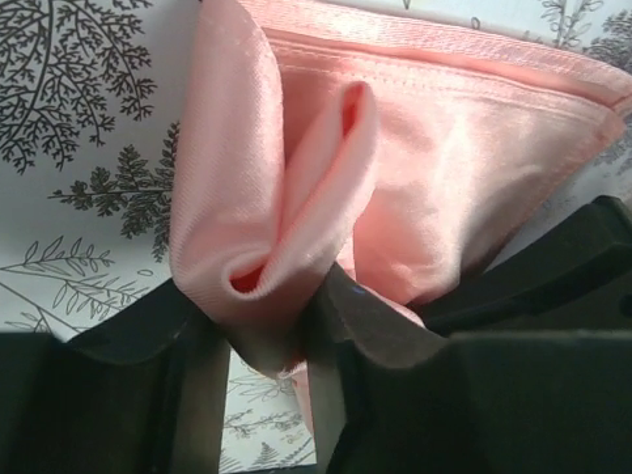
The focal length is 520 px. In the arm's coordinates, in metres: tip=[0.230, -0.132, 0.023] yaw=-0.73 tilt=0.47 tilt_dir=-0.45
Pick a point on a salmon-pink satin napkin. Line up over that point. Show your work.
Salmon-pink satin napkin: at (355, 111)
Going straight down, the gripper lands at: (253, 226)
Error right in the picture ≈ 0.022 m
Error up in the picture ≈ 0.043 m
Picture right, in the arm's axes = (cos(yaw), sin(yaw)) = (cos(-0.73), sin(-0.73)) = (0.745, -0.667)
Picture up, in the arm's axes = (-sin(yaw), cos(yaw)) = (0.667, 0.745)
Move = error right · picture right + error up · picture up = 0.022 · (0.745, -0.667) + 0.043 · (0.667, 0.745) = (0.045, 0.017) m
Goal = tip + move = (0.230, -0.132) + (0.045, 0.017) = (0.275, -0.115) m
Distance to move = √(0.045² + 0.017²) = 0.048 m
Already lined up (within 0.02 m)? 0.048 ≥ 0.02, so no
